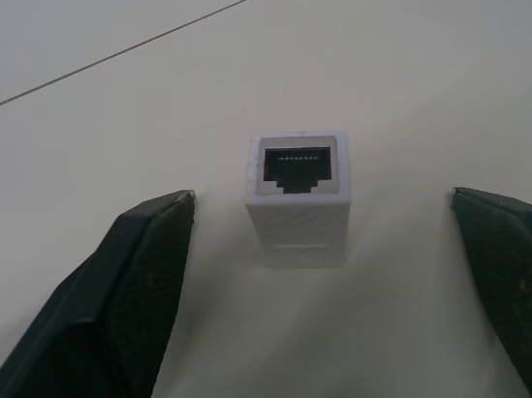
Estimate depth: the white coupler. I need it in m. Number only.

0.077

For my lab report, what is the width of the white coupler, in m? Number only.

0.020

